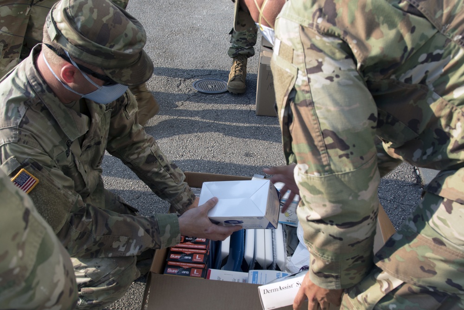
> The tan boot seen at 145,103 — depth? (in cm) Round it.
216 cm.
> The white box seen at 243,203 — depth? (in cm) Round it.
151 cm.
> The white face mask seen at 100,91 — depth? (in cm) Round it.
146 cm.
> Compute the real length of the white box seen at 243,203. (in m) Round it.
0.22 m.
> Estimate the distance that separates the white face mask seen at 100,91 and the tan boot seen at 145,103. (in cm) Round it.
70 cm.
